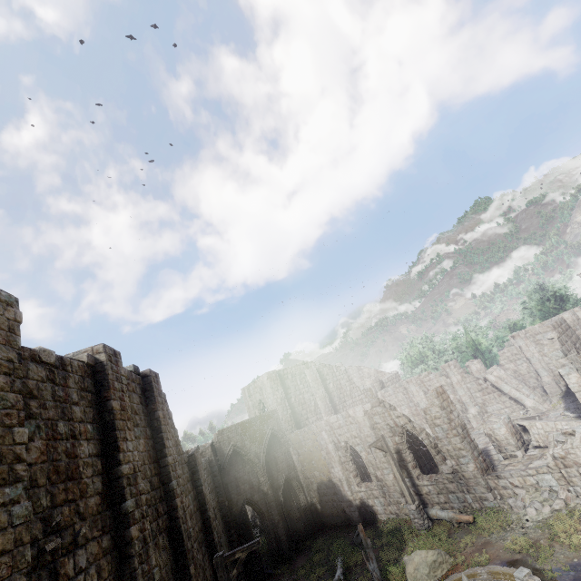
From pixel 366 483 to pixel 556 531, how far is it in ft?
39.8

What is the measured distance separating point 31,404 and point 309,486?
24.3 metres

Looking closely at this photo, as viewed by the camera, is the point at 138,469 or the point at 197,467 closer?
the point at 138,469

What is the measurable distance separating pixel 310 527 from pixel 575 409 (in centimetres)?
2182

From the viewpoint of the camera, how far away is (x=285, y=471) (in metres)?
24.9

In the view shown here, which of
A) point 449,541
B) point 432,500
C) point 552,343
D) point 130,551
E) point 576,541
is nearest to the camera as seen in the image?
point 130,551

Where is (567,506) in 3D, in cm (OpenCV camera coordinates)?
(1099, 854, 1151)

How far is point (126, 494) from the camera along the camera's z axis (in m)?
8.57

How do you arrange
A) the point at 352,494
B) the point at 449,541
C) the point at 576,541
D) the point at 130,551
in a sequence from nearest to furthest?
the point at 130,551, the point at 576,541, the point at 449,541, the point at 352,494

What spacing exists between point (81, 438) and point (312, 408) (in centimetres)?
2453

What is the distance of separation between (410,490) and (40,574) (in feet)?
60.5

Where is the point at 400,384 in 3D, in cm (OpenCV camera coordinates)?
(1270, 1081, 3344)

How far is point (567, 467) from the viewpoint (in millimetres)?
11945

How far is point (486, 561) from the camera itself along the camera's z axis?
35.3 ft

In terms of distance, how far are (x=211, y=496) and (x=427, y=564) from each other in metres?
13.0

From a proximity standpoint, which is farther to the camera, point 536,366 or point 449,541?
point 536,366

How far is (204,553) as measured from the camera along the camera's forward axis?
14445 mm

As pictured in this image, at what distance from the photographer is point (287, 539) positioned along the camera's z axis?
2186cm

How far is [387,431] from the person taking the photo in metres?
18.8

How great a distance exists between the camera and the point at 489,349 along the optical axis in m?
35.2

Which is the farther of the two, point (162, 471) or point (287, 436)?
point (287, 436)

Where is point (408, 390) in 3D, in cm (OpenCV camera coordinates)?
(1330, 1135, 3288)

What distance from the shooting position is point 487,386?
2683 centimetres
